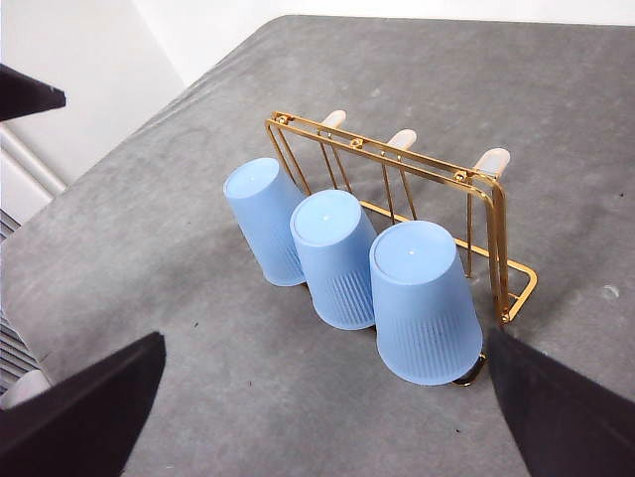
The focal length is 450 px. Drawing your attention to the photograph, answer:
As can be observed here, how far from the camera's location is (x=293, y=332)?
1.507 ft

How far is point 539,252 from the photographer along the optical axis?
1.386ft

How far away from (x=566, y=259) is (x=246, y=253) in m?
0.350

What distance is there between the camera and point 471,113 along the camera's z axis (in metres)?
0.579

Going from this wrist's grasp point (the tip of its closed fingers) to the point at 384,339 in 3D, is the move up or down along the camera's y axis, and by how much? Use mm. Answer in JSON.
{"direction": "down", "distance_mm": 43}

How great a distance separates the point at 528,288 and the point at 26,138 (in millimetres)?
1418

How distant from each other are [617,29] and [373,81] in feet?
1.085

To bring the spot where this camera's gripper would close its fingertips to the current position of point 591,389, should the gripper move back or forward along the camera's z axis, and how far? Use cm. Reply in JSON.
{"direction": "back", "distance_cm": 3.6}

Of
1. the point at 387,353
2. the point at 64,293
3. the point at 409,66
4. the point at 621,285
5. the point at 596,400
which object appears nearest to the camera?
the point at 596,400

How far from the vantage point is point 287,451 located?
384 mm

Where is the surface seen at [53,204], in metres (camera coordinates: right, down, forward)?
(-0.486, -0.059, 0.802)

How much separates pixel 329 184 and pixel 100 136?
1.119m

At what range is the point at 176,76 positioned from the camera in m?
1.453

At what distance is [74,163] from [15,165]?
0.158 meters

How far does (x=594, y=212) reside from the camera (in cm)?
42.9

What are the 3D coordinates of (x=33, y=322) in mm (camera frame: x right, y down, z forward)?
(-398, 116, 611)

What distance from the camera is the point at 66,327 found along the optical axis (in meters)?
0.582

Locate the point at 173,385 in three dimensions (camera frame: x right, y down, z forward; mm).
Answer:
(-159, 154, 468)

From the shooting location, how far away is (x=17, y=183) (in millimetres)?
1337

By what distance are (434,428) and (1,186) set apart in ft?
4.737

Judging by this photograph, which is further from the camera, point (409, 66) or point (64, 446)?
point (409, 66)

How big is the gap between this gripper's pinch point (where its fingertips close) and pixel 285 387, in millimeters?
323

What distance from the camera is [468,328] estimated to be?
305mm

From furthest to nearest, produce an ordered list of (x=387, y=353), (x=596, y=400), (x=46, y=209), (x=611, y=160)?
(x=46, y=209) → (x=611, y=160) → (x=387, y=353) → (x=596, y=400)

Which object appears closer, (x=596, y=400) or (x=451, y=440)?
(x=596, y=400)

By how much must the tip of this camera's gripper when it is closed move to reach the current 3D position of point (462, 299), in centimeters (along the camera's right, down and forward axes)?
(8.9, 1.1, 17.0)
